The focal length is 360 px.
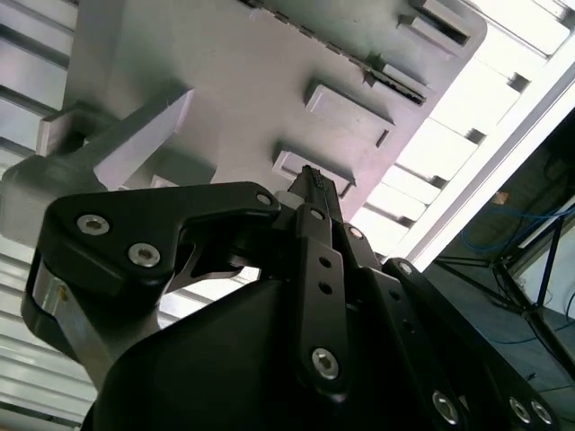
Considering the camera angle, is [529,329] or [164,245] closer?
[164,245]

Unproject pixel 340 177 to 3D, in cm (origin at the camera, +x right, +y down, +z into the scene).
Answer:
(3.7, -2.4, 24.5)

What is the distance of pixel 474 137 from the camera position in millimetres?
244

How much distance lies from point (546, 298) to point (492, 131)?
129.9 centimetres

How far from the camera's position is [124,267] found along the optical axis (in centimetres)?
7.1

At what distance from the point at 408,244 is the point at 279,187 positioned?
11.8 centimetres

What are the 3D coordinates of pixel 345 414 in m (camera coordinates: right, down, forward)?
(0.011, 0.037, 0.065)

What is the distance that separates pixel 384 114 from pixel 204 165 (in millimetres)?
127

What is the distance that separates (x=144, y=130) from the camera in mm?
165

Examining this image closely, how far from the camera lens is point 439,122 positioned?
0.238 m

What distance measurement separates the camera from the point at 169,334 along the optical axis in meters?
0.065

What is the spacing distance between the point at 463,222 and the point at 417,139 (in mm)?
82

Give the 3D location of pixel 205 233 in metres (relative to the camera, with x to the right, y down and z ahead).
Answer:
(-0.023, 0.006, 0.102)

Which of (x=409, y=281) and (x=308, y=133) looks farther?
(x=308, y=133)

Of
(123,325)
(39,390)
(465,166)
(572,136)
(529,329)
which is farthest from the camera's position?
(529,329)

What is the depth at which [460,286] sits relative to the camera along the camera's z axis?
1346 mm

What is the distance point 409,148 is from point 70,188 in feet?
0.683

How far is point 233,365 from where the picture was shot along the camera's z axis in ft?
0.213

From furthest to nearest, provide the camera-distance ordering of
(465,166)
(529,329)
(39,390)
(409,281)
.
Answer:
(529,329), (39,390), (465,166), (409,281)

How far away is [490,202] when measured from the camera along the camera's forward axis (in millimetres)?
1144

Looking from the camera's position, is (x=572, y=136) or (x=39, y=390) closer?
(x=39, y=390)

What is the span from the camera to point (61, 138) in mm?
222

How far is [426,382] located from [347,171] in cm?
19.2
